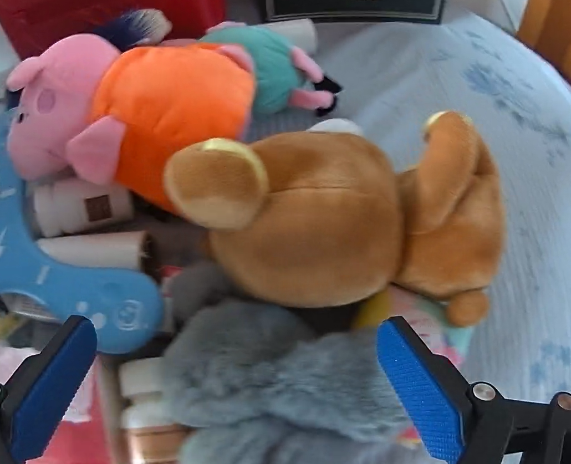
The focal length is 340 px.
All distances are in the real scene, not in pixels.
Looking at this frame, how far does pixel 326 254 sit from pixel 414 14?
434 millimetres

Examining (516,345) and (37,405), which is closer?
(37,405)

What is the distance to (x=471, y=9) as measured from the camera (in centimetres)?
46.5

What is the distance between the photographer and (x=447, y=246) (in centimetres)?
15.8

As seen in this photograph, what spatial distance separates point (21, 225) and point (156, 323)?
127 millimetres

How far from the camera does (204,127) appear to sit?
19.1 centimetres

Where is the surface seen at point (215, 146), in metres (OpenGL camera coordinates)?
(-0.025, 0.032, -0.122)

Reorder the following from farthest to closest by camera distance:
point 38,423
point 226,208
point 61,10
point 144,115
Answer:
point 61,10 → point 144,115 → point 226,208 → point 38,423

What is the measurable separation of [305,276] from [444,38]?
441 millimetres

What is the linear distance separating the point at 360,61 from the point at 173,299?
328 millimetres

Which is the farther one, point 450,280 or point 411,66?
point 411,66

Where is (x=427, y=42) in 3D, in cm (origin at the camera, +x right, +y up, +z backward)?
(20.3, 25.1, -38.5)

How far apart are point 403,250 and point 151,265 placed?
166 millimetres

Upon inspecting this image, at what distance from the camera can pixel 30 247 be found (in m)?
0.182

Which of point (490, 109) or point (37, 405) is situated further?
point (490, 109)

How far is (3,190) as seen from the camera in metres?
0.199

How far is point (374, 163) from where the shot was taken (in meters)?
0.148

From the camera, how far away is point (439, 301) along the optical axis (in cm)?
17.9

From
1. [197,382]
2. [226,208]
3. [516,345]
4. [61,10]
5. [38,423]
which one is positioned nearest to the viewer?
[38,423]

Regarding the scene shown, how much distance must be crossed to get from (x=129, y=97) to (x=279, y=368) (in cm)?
17.5

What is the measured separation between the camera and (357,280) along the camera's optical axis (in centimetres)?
15.5

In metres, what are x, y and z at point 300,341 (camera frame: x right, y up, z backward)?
(0.008, -0.054, -0.164)

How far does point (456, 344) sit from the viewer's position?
0.172m
